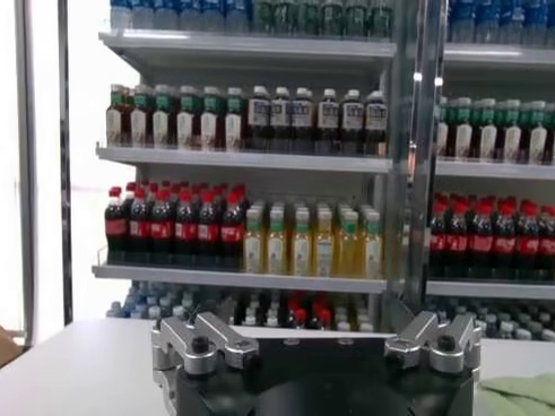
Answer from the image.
Query: Taking depth into account, what's the distance between the spot at pixel (x=192, y=247) and the spot at pixel (x=326, y=302) in centimeters? Don't use digits.
Result: forty-eight centimetres
Query: Find the depth of the spot at pixel (x=363, y=17). Report lengths in centimeters. Don't use digits.
Result: one hundred twelve centimetres
Query: Which is at less depth: the spot at pixel (x=326, y=302) or the spot at pixel (x=113, y=80)?
Result: the spot at pixel (x=326, y=302)
Query: Kindly provide the distance between the spot at pixel (x=363, y=17) and the spot at pixel (x=113, y=80). Report lengths in centimeters. Don't use digits.
Result: one hundred nineteen centimetres
Query: Does the spot at pixel (x=192, y=247) or the spot at pixel (x=5, y=143) sit farther from the camera?
Result: the spot at pixel (x=5, y=143)
Query: Quick check: how far is the spot at pixel (x=5, y=143) from the spot at pixel (x=505, y=42) in centimeters? Don't use digits.
Result: two hundred seventeen centimetres
